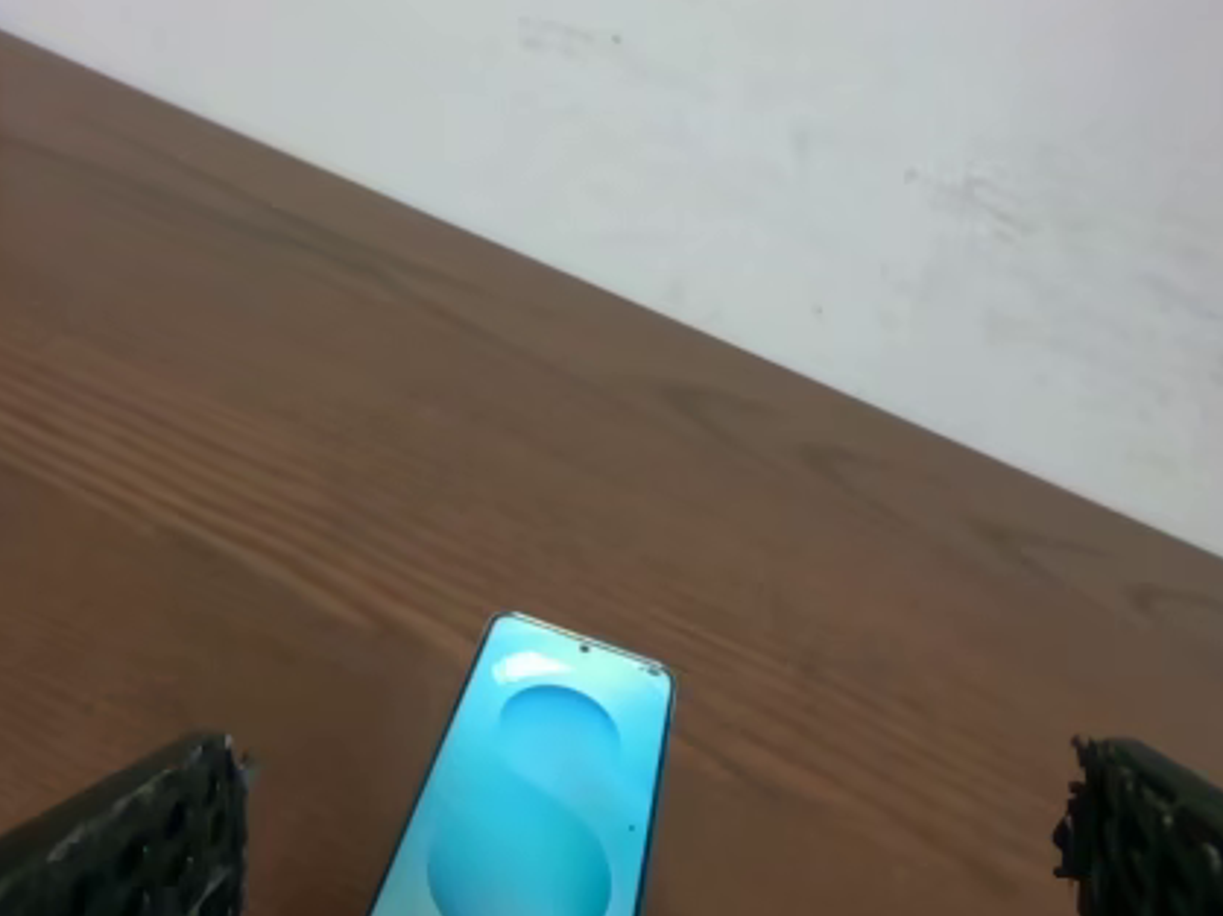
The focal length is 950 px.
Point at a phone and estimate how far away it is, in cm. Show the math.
Location: (507, 902)
Edge pixels: (423, 793), (644, 870)
Size in the image = sqrt((644 - 423)**2 + (870 - 793)**2) = 234 px
Actual size ~ 6.6 cm
Distance from the camera = focal length * actual size / size in the image = 950 * 6.6 / 234 = 26.8 cm
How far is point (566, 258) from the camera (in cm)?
62.2
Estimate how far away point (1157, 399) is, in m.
0.597
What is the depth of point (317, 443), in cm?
38.9
